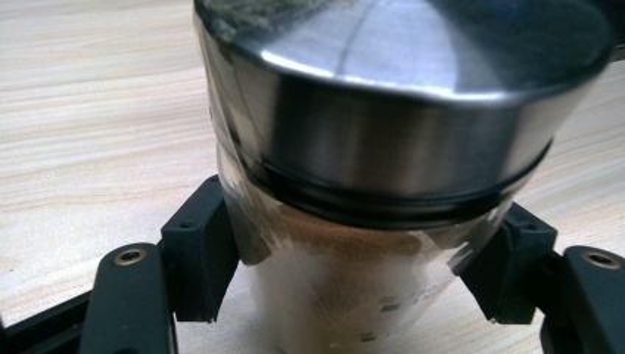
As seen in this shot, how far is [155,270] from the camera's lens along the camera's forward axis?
6.1cm

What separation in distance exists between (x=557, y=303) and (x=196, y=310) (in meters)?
0.078

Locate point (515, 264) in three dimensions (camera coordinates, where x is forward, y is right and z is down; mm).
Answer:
(72, 46, 20)

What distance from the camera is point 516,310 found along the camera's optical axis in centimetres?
7.5

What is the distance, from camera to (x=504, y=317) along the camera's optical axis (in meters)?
0.076

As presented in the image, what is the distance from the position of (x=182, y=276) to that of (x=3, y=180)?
0.200m

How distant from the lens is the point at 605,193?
20.4cm

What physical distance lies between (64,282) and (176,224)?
126 millimetres

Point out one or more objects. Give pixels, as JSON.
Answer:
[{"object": "lid", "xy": [413, 95]}]

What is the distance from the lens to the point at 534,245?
71 millimetres

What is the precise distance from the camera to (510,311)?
0.075 metres

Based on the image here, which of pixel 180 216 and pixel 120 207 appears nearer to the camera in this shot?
pixel 180 216

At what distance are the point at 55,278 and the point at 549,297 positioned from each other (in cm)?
19.6

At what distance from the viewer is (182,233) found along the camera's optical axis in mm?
69

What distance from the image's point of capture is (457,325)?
155 millimetres

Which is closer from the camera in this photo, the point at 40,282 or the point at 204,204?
the point at 204,204

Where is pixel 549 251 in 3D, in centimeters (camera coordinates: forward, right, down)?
(7.1, 5.3, 1.7)
